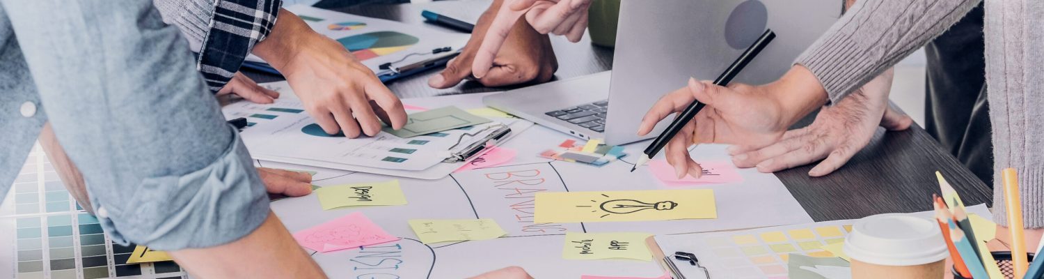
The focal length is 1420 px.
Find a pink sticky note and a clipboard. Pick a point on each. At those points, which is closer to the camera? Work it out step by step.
Pink sticky note: pixel (344, 234), depth ≈ 133.9 cm
Clipboard: pixel (442, 168), depth ≈ 151.1 cm
Depths: 133.9 < 151.1
Answer: pink sticky note
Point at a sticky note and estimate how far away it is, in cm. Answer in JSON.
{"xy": [626, 206], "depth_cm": 140.2}
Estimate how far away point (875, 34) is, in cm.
138.9
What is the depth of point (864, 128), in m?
1.55
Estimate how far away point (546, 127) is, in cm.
165.5
